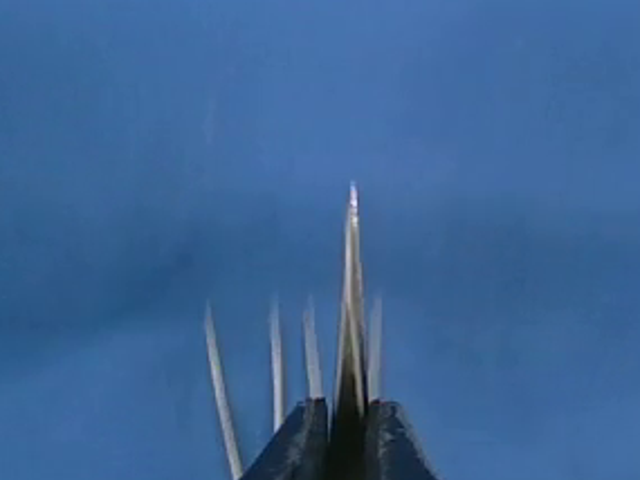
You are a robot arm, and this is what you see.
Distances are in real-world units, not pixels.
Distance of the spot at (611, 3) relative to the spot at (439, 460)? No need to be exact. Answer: 0.13m
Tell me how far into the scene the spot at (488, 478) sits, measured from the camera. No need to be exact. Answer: 0.24m
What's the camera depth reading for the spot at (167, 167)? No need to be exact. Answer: 0.21m
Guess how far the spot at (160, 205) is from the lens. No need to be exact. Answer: 0.21m
